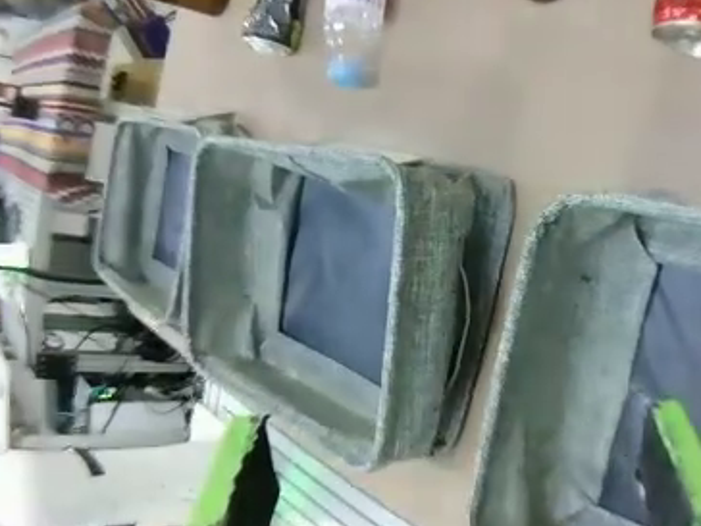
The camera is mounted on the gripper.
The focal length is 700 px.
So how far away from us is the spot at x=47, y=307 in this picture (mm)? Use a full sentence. The spot at x=47, y=307 lies at roughly 2431 mm from the camera.
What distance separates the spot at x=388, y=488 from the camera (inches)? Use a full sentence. The camera sees the spot at x=388, y=488 at a depth of 22.6 in.
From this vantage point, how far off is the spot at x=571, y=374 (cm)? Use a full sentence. From where the picture was taken, the spot at x=571, y=374 is about 41.3 cm away.
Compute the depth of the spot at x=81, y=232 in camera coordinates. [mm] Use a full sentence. The camera is separated from the spot at x=81, y=232 by 2453 mm.
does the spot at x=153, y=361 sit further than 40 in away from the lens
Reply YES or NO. YES
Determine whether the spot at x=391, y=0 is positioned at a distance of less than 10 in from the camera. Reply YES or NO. NO
